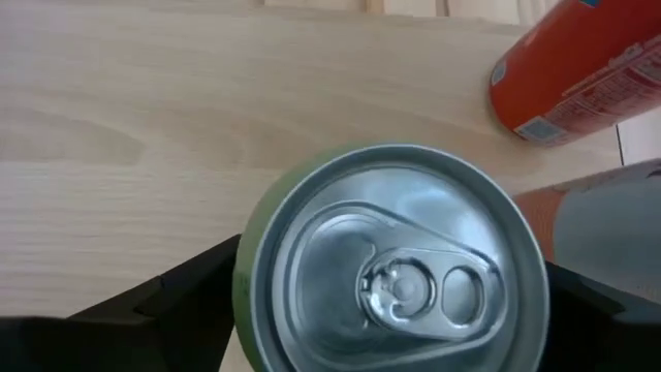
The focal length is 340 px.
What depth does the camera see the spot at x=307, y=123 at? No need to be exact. 197 mm.
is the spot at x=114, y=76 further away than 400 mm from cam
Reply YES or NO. NO.
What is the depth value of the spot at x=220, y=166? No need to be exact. 189 mm.
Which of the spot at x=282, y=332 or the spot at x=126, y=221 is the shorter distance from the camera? The spot at x=282, y=332.
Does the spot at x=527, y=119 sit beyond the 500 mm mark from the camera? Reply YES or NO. NO.
